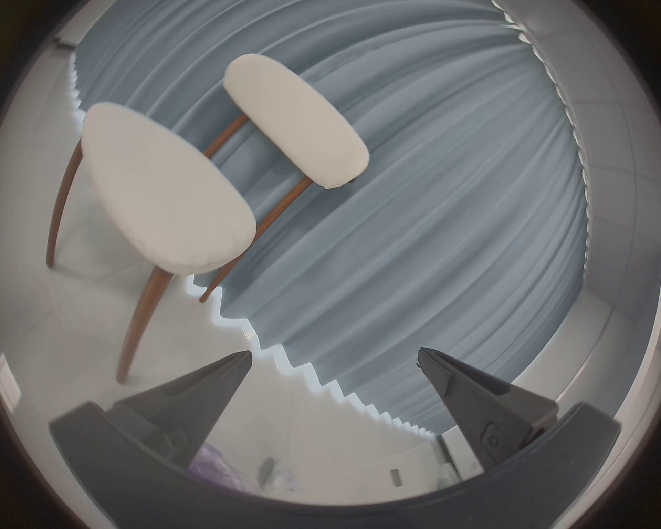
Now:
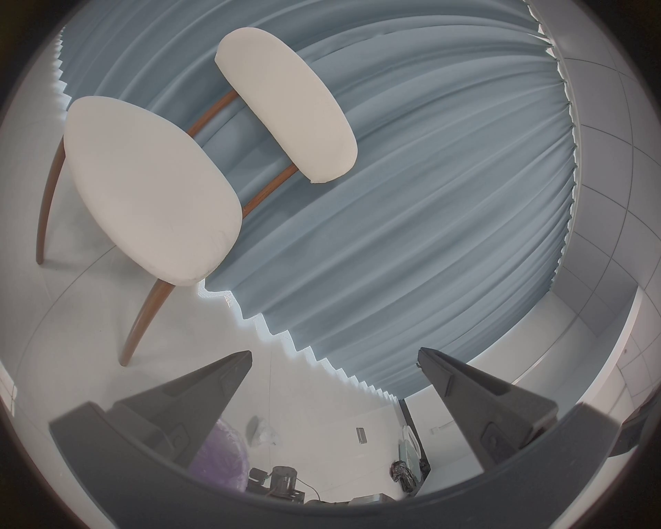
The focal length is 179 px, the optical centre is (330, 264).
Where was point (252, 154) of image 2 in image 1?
[266, 175]
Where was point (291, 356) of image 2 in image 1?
[314, 392]
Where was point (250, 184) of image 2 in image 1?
[265, 202]
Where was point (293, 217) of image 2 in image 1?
[310, 232]
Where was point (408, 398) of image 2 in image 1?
[446, 433]
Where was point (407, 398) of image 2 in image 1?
[445, 433]
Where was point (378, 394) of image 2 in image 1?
[413, 431]
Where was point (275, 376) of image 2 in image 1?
[297, 413]
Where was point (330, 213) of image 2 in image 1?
[349, 228]
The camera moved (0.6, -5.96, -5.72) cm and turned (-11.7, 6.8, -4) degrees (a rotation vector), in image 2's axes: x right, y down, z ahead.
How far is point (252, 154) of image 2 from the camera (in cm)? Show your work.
Same point in image 1: (266, 175)
Lens distortion: too large to triangulate
Depth ≈ 52.8 cm
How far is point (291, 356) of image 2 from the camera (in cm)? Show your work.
Same point in image 1: (314, 392)
Lens distortion: too large to triangulate
Depth ≈ 92.3 cm
